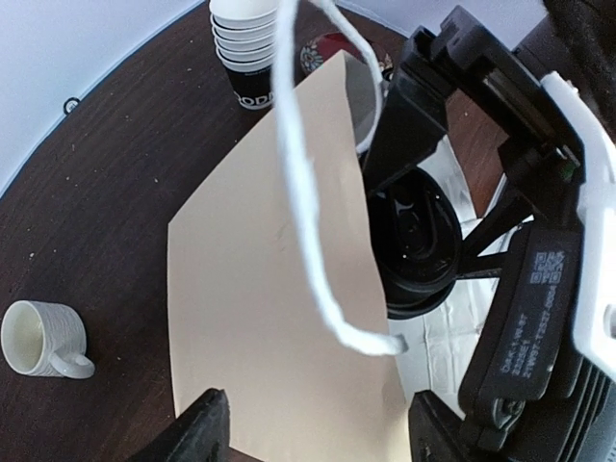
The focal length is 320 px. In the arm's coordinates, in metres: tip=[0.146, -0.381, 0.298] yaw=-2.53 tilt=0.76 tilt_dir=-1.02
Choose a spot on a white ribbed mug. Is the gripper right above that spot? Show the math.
White ribbed mug: pixel (41, 334)
Going straight down, the gripper lands at: (306, 366)
Offset right in the picture ≈ -0.327 m
Offset up in the picture ≈ 0.004 m
Picture right, in the arm's axes = (cos(yaw), sin(yaw)) = (cos(-2.53), sin(-2.53)) = (-0.819, -0.574)
Picture up, in the arm's axes = (-sin(yaw), cos(yaw)) = (0.574, -0.819)
Move = offset right × picture right + offset up × picture up = -0.327 × (-0.819, -0.574) + 0.004 × (0.574, -0.819) = (0.270, 0.184) m
New position = tip + move = (0.146, -0.381) + (0.270, 0.184) = (0.416, -0.197) m
Length of the move = √(0.270² + 0.184²) = 0.327 m
Lined up (within 0.02 m)? 0.327 ≥ 0.02, so no
